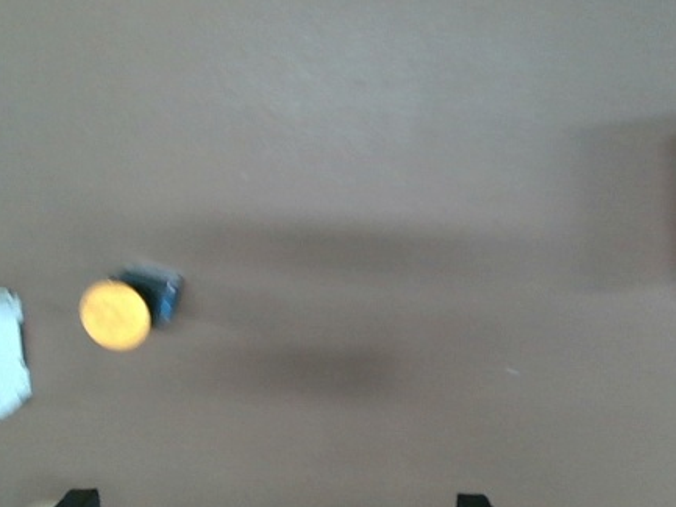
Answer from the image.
[request] How far from the camera would you say the surface at x=266, y=403 is?
[reply] ~43.2 centimetres
[request] Does the surface at x=333, y=496 sit beyond the 60 centimetres mark from the camera? True or false?
[reply] false
[request] Tell me if the surface at x=141, y=482 is nearer to the camera than 83 centimetres. True or false?
[reply] true
[request] Estimate how far the surface at x=141, y=482 lies from the surface at x=333, y=496 in the physical scene.
[reply] ~14.6 centimetres
[request] So how far away from us is the surface at x=141, y=130 in this picture?
[reply] ~40.2 centimetres
[request] Compute the norm of the vector from the surface at x=362, y=414 to the surface at x=294, y=462.
[reply] ~6.4 centimetres
[request] Estimate the true distance between the surface at x=52, y=351 and the surface at x=266, y=403.
[reply] ~15.9 centimetres
[request] Estimate the camera's range to the surface at x=362, y=414.
[reply] ~43.2 centimetres
